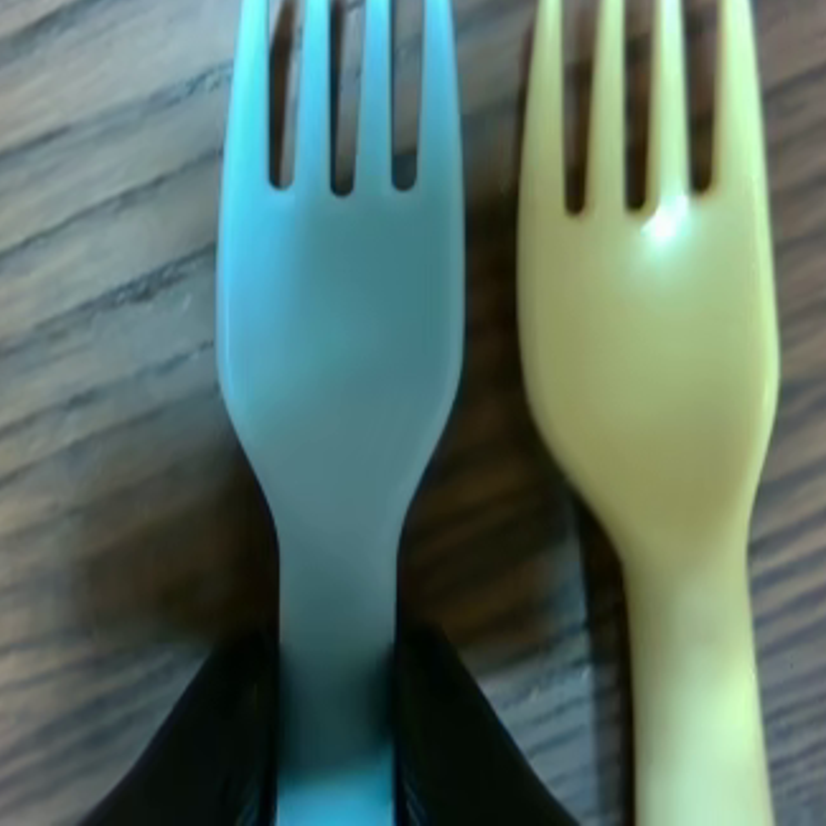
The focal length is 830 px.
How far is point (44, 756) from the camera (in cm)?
10.4
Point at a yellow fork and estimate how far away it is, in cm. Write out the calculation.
Position in the image: (644, 280)
Endpoints: (526, 385), (777, 368)
Span in the image = √((777 − 526)² + (385 − 368)²) = 252 px
Physical span ≈ 2.4 cm
Distance = focal length × physical span ÷ span in the image = 830 × 2.4 ÷ 252 = 7.9 cm
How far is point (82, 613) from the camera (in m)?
0.099
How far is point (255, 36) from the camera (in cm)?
8.3
